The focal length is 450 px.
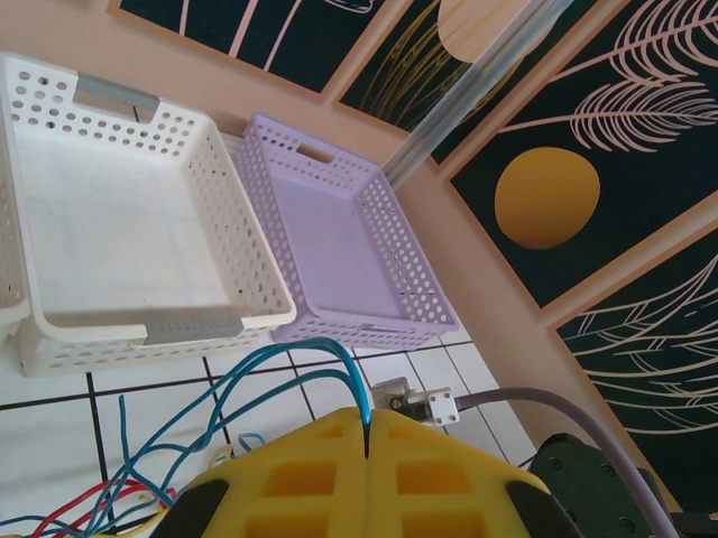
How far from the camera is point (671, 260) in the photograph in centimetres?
63.6

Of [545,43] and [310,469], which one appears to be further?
[545,43]

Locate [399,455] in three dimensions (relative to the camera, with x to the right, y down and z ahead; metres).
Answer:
(0.007, 0.030, 0.072)

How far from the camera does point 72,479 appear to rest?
0.992ft

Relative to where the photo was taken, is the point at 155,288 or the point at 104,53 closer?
the point at 155,288

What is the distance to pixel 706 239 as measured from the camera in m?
0.609

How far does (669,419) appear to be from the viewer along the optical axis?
24.81 inches

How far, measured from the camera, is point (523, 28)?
768 millimetres

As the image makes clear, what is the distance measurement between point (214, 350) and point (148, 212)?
0.600ft

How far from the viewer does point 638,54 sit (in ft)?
2.193

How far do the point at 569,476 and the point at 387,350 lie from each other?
15.22 inches

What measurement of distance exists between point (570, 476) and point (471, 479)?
0.656 feet

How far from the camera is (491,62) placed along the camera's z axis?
80.6cm

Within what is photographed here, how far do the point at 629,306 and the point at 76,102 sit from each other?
2.516ft

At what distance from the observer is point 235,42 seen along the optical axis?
589mm

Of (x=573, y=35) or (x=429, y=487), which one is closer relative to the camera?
(x=429, y=487)

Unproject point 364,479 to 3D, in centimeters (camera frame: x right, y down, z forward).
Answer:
(0.1, 3.1, 6.6)
